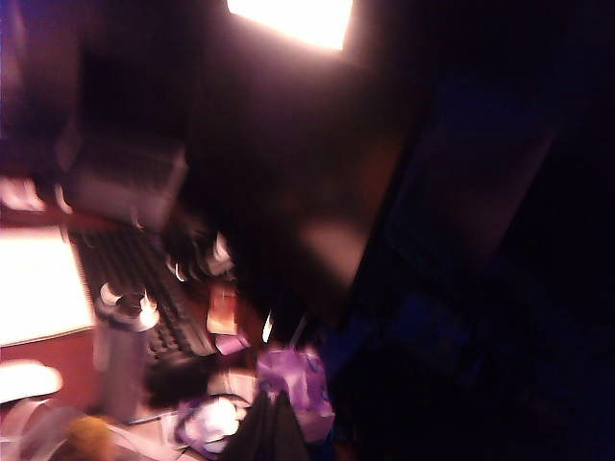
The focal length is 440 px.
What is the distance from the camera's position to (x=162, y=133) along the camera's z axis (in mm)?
1170

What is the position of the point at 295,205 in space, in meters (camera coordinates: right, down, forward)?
(-0.031, -0.043, 0.773)

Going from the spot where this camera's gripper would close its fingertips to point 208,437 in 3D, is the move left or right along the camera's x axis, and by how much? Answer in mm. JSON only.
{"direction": "left", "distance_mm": 144}

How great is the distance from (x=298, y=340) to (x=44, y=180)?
819 millimetres

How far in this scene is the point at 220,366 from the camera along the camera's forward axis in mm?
757

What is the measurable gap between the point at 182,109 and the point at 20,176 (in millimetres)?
440

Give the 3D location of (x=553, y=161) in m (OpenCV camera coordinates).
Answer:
(0.517, -0.145, 0.943)

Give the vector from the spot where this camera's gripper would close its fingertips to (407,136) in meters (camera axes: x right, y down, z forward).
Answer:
(0.129, -0.154, 0.456)

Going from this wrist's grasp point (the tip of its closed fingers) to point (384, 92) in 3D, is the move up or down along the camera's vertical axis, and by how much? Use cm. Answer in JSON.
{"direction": "up", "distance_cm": 21.8}

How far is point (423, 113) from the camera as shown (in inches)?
21.02

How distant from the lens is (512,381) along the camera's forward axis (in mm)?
841

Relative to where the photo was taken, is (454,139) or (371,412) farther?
(454,139)

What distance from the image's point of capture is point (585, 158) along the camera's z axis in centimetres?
90.1

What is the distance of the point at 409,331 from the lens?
3.089ft

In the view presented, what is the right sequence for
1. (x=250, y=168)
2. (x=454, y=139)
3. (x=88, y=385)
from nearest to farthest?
(x=88, y=385) → (x=250, y=168) → (x=454, y=139)

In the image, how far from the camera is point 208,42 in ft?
3.230

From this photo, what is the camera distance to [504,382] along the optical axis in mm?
849

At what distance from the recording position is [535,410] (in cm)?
80.1

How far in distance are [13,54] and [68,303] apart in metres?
0.829

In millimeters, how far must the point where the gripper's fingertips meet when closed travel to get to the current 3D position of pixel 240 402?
658

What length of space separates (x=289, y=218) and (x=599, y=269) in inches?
24.71

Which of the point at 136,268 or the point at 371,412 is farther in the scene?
the point at 136,268

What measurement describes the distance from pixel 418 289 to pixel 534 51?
58.3 cm

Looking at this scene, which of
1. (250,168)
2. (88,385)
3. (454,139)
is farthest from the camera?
(454,139)

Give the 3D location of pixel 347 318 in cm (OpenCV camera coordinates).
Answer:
(5.5, 14.2, 69.6)

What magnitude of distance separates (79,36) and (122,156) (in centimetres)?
32.9

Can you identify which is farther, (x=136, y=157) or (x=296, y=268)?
(x=136, y=157)
